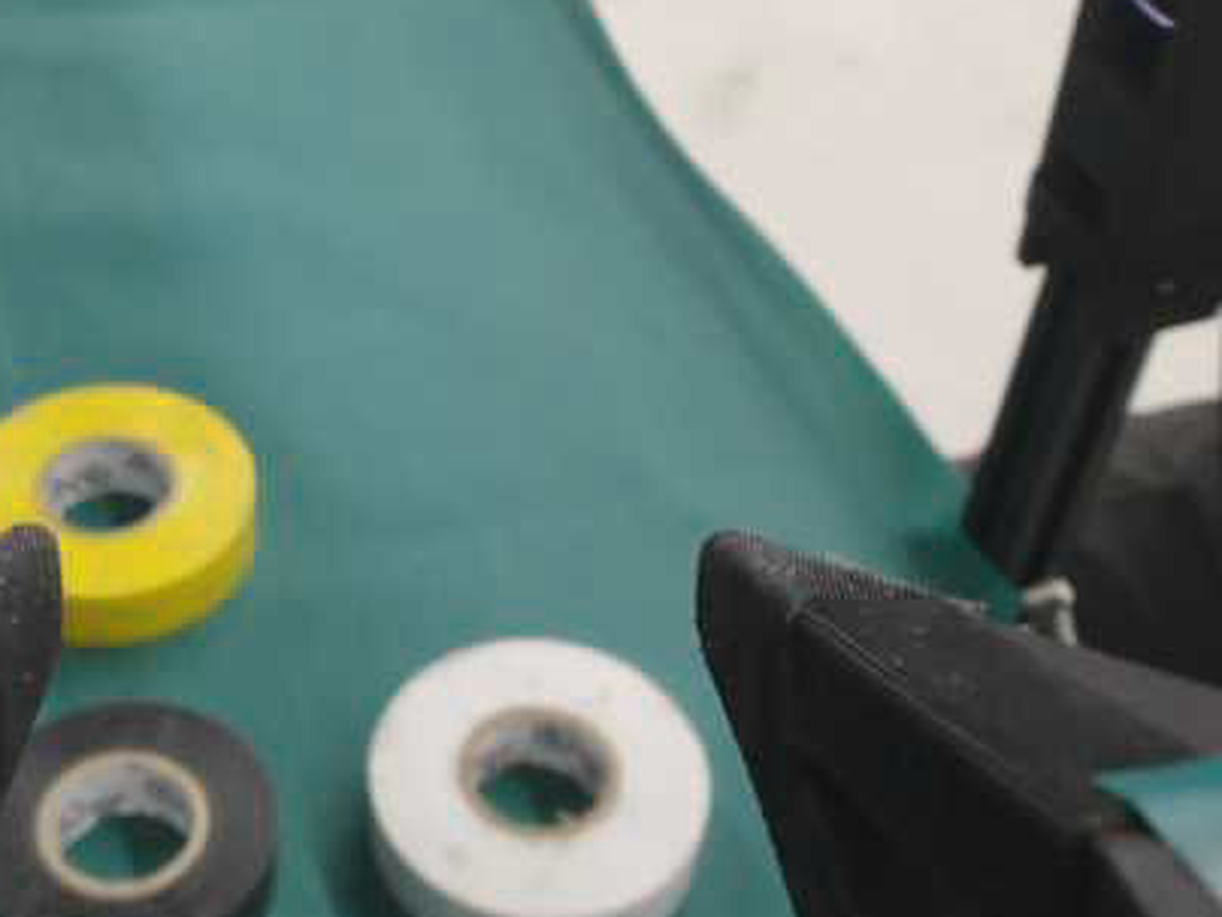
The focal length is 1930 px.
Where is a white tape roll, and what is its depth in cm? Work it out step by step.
Pixel: (570, 894)
Opposite edges: (373, 803), (709, 803)
Size in the image = 709 - 373 = 336 px
Physical size ~ 7.3 cm
Depth = focal length * physical size / size in the image = 1930 * 7.3 / 336 = 41.9 cm
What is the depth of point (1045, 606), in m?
0.47
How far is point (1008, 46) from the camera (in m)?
2.40
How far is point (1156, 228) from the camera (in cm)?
37.9
